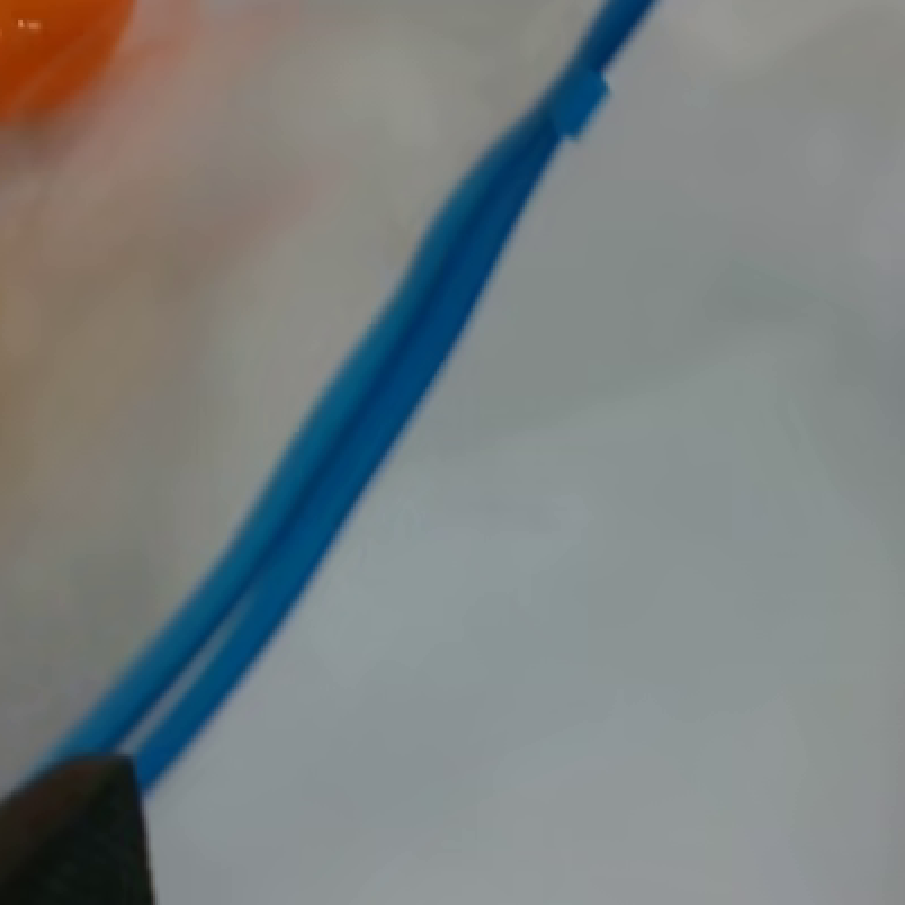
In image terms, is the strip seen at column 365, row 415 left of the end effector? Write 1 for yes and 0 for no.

1

